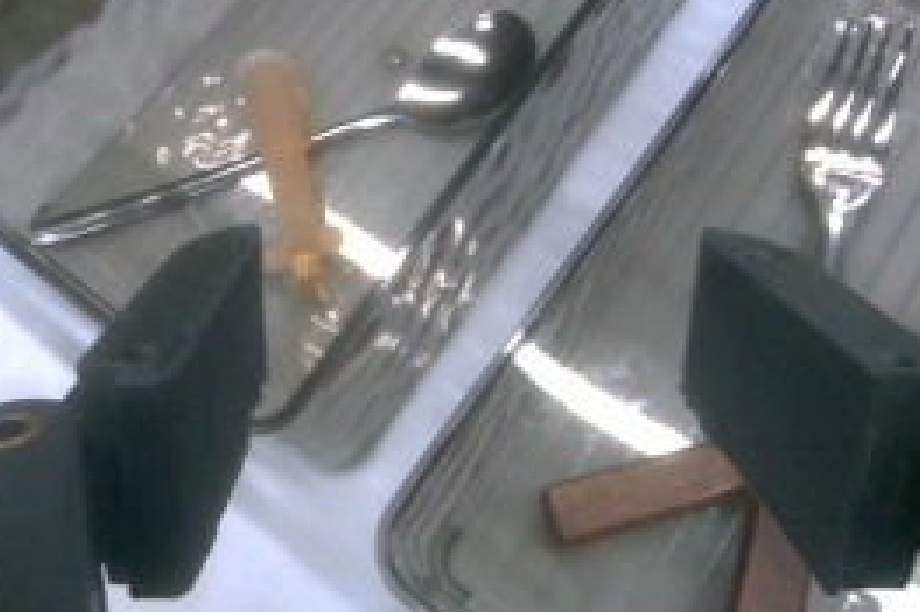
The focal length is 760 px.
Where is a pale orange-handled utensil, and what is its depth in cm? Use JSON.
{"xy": [309, 239], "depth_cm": 23.7}
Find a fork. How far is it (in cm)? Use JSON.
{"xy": [855, 110], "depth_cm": 24.6}
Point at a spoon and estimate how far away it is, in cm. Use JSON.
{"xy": [463, 85], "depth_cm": 24.5}
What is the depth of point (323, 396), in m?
0.163
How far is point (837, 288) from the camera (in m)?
0.081
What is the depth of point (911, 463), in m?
0.068
